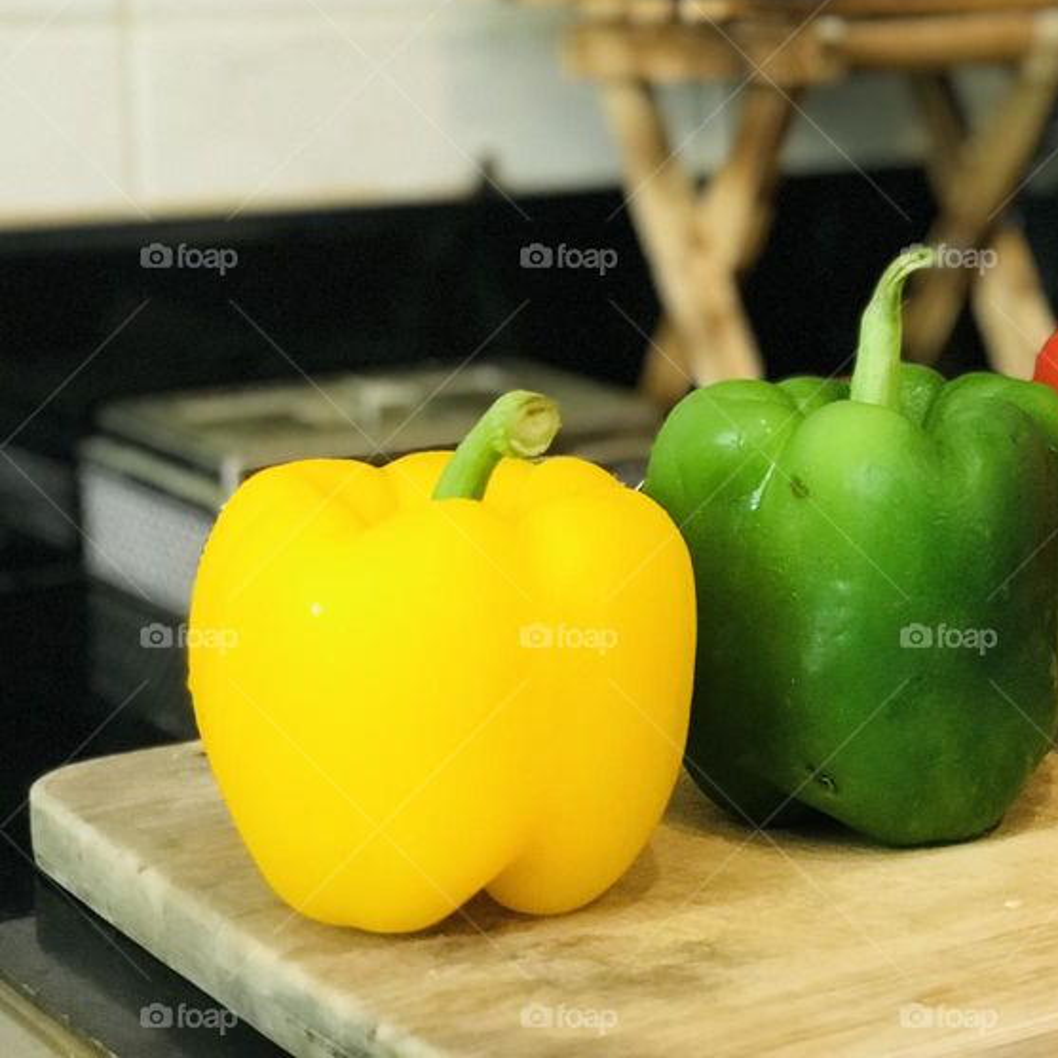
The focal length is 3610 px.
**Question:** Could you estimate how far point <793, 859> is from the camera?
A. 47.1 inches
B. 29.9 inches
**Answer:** B.

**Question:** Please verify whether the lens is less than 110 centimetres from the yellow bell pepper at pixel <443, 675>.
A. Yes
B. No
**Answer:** A.

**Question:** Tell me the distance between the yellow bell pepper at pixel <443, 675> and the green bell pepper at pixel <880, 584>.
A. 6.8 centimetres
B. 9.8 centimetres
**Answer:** B.

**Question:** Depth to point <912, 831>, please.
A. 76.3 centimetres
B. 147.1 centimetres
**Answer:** A.

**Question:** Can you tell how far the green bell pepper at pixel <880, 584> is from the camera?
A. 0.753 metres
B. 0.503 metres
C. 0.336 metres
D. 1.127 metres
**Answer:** A.

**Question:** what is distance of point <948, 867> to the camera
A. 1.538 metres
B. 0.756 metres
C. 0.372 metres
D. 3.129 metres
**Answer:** B.

